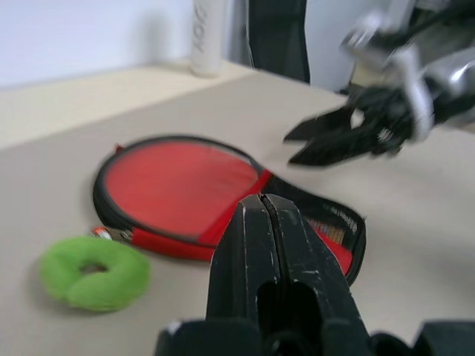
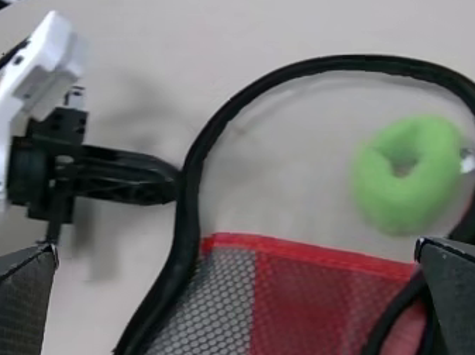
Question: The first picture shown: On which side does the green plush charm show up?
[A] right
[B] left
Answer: B

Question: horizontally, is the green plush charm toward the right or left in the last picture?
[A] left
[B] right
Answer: B

